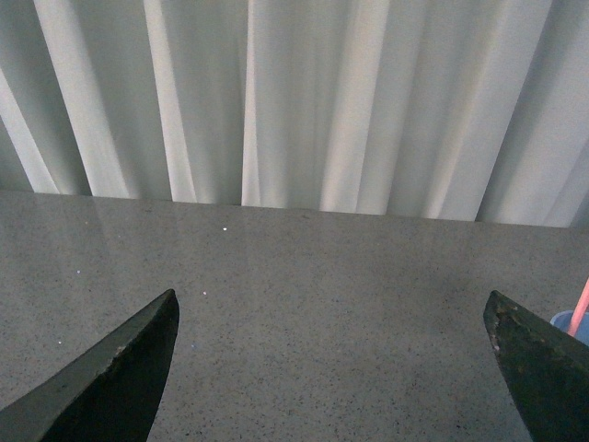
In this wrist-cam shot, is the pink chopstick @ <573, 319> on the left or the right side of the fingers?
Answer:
Right
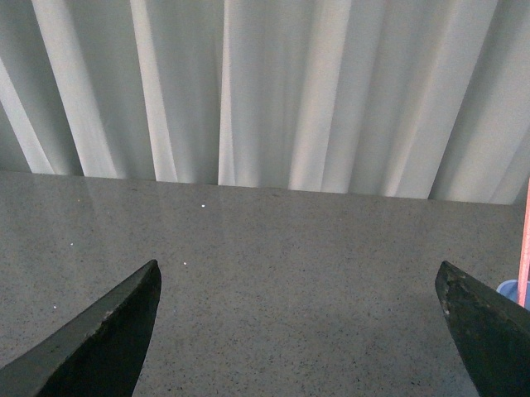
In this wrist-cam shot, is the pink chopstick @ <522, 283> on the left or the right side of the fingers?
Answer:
Right
